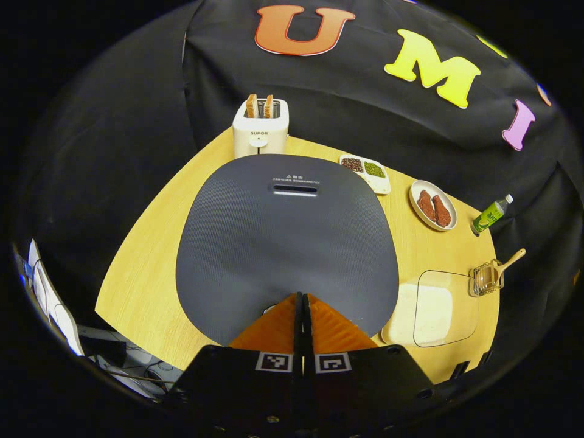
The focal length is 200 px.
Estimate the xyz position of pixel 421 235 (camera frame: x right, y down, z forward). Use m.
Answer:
(0.318, 0.045, 0.402)

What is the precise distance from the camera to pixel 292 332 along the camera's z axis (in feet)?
0.299

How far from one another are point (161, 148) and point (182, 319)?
2.329 ft

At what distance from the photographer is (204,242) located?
0.510 feet

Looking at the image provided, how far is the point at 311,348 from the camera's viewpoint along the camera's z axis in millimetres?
74

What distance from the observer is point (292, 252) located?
15.9 centimetres

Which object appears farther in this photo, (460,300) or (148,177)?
(148,177)

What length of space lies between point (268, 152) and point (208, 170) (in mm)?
195

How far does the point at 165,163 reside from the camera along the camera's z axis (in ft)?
2.207

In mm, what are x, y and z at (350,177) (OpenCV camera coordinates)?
(65, -52, 204)

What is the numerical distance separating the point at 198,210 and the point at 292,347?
0.497 ft

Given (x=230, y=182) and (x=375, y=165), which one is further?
(x=375, y=165)

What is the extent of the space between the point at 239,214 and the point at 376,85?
636mm

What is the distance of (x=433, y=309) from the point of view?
279mm

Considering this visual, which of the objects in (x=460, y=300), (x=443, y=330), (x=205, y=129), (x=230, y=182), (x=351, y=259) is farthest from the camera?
(x=205, y=129)

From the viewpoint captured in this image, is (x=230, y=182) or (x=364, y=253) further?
(x=230, y=182)

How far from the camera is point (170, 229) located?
1.191 ft

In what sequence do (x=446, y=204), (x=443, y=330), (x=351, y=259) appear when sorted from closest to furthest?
(x=351, y=259) → (x=443, y=330) → (x=446, y=204)

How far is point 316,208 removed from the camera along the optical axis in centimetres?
18.1

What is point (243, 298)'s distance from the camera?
0.453 ft

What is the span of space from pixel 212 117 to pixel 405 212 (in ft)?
2.662

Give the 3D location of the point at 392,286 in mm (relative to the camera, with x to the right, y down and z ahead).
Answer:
(89, 69, 149)

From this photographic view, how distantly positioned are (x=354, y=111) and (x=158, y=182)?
841mm
